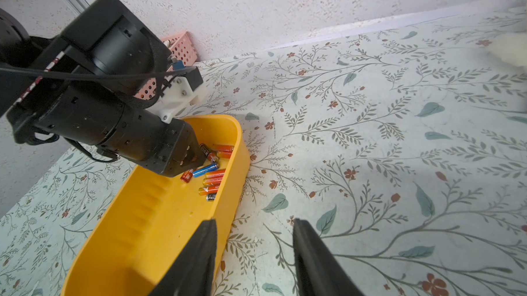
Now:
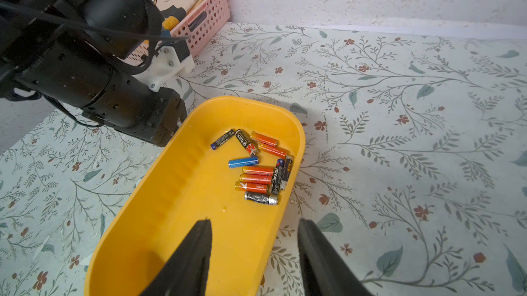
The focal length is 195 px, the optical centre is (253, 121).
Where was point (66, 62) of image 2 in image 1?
moved
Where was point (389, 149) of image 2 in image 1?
[324, 130]
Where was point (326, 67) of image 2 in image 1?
[273, 78]
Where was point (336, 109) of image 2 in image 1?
[282, 109]
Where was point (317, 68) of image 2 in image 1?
[266, 81]
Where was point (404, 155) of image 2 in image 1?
[335, 132]
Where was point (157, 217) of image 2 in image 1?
[132, 235]
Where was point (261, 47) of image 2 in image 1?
[222, 75]
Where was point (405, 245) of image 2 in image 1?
[338, 204]
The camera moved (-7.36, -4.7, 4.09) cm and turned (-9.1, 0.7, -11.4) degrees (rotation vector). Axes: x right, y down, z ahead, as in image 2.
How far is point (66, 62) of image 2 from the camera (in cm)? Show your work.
Same point in image 1: it moved, so can't triangulate
Depth by eye ≈ 16.0 cm
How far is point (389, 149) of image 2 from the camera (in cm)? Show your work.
Same point in image 1: (324, 130)
Lens distortion: small
Corrected for the turn = (324, 130) rotated by (9.1, -0.7, 11.4) degrees = (321, 113)
Shift in x = 321 - 389 = -68 px
Pixels from centre = 321 - 253 = 68 px
Depth = (focal length × move right - pixels from centre × move ahead) / shift = (195 × (-7.36) - 68 × 4.09) / (-68) = (-1435.2 - 278.12) / (-68) = -1713.32 / (-68) = 25.2 cm
